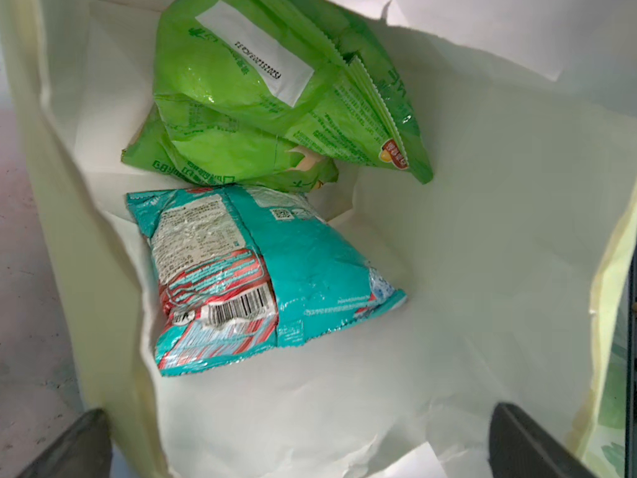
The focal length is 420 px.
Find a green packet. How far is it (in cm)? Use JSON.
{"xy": [266, 91], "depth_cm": 19.7}
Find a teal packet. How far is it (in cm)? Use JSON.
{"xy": [266, 273], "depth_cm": 20.2}
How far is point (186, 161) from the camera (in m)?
0.228
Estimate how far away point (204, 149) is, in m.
0.223
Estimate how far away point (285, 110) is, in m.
0.202
